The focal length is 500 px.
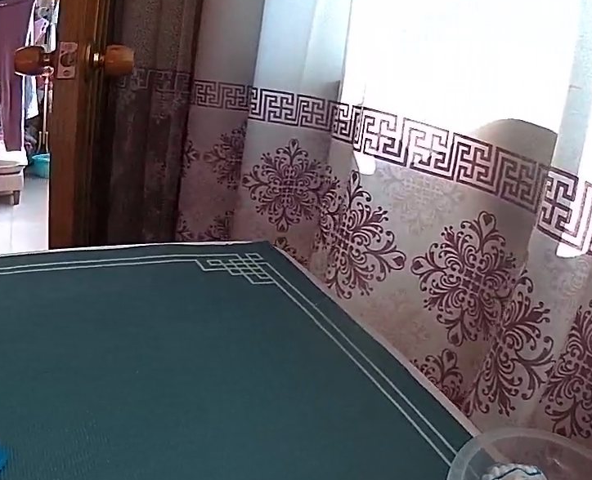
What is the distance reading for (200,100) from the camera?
898mm

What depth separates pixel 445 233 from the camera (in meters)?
0.522

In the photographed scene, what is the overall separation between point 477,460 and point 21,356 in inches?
13.12

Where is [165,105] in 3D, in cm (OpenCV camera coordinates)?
(-24.5, -28.0, 97.4)

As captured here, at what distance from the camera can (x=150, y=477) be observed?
0.253 meters

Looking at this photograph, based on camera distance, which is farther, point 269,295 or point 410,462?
point 269,295

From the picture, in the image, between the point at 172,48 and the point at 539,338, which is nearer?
the point at 539,338

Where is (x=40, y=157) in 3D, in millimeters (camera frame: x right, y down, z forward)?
(-1985, -768, 3693)

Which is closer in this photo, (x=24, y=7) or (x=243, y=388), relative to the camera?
(x=243, y=388)

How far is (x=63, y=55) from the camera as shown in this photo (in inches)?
25.19

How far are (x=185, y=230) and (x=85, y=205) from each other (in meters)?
0.203

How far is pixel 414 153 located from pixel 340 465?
1.026ft

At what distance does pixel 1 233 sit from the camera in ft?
8.279

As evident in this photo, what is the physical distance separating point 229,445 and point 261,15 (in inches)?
25.67

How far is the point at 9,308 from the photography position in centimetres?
37.9

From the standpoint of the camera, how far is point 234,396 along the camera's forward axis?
13.52 inches

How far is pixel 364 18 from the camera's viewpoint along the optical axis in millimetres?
546

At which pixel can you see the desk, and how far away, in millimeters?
(139, 378), 336 millimeters
